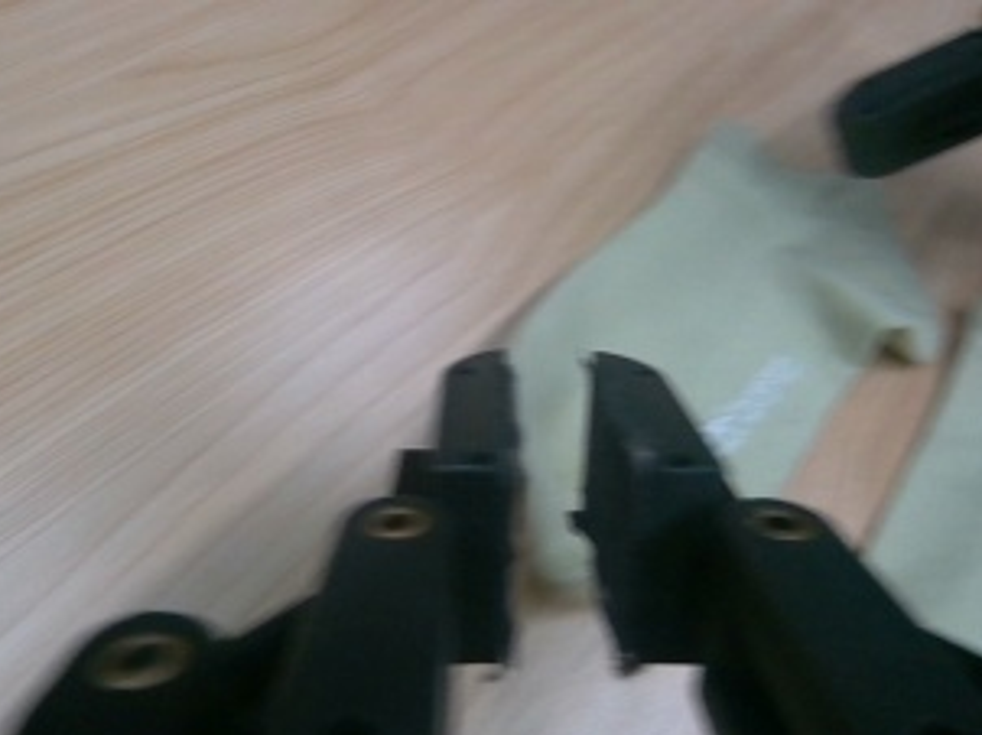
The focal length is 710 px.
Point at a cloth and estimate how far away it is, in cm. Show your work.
Position in the image: (752, 287)
Edges: (596, 254), (788, 474)
Span in pixels = sqrt((788 - 596)^2 + (474 - 254)^2) = 292 px
Real span ≈ 7.9 cm
Distance = focal length * real span / span in pixels = 710 * 7.9 / 292 = 19.2 cm
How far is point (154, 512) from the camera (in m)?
0.137
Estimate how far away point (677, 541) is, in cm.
7.8
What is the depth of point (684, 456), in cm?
7.9
